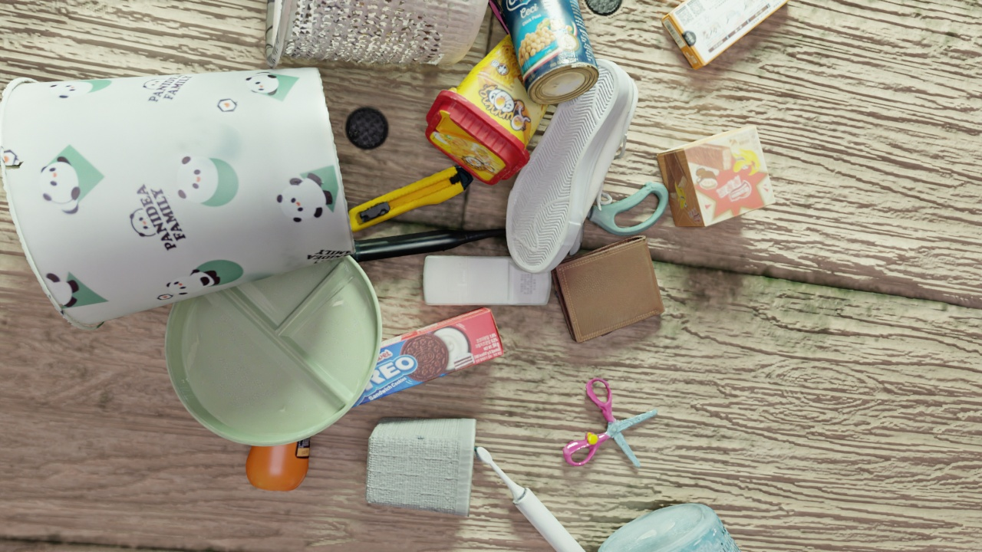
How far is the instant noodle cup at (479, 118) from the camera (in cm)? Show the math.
Edges: (427, 138), (517, 61)
Physical size across the view ≈ 13.0 cm
Apparent size = √((517 - 427)² + (138 - 61)²) = 118 px
Focal length ≈ 700 px
Depth = focal length · physical size / apparent size = 700 · 13.0 / 118 = 77.1 cm
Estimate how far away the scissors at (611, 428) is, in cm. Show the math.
Edges: (604, 379), (573, 466)
Physical size across the view ≈ 11.3 cm
Apparent size = √((604 - 573)² + (466 - 379)²) = 92 px
Depth = focal length · physical size / apparent size = 700 · 11.3 / 92 = 86.0 cm
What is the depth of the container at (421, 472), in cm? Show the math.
Edges: (367, 466), (472, 466)
Physical size across the view ≈ 11.8 cm
Apparent size = 472 - 367 = 105 px
Depth = focal length · physical size / apparent size = 700 · 11.8 / 105 = 78.7 cm
